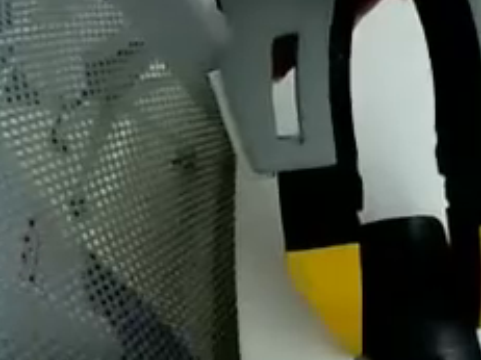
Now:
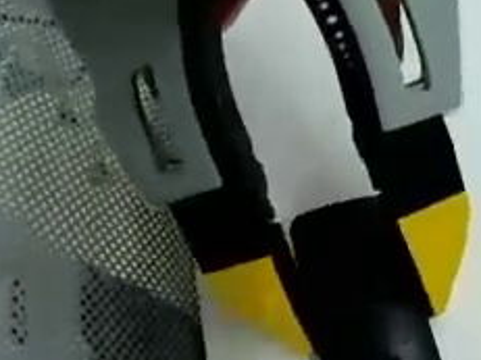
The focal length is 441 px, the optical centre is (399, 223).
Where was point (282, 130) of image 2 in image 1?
hidden
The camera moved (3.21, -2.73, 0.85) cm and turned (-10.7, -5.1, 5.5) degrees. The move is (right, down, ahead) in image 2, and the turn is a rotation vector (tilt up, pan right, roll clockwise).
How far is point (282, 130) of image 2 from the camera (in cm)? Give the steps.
Match in image 1: hidden, so can't triangulate
Estimated depth ~ 18.0 cm
